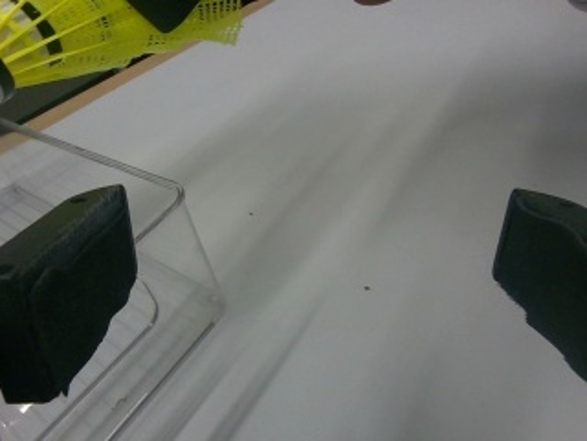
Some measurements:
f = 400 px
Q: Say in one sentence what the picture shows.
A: The picture shows a gripper's view of a pale tabletop with a clear plastic container and a yellow shuttlecock on the left side.
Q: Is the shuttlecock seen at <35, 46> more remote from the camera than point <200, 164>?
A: No
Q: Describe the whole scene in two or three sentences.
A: A pale, mostly empty tabletop is seen between two dark gripper fingers, with soft shadows and a couple of tiny dark specks on it. A clear plastic container sits on the left, and part of a bright yellow shuttlecock shows in the top left corner. Small bits of other objects are cut off at the top edge.
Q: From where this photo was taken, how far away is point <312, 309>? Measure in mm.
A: 201 millimeters
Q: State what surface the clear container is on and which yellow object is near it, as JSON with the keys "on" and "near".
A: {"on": "pale tabletop", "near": "yellow shuttlecock"}
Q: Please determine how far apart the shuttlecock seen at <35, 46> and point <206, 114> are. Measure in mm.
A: 238 millimeters
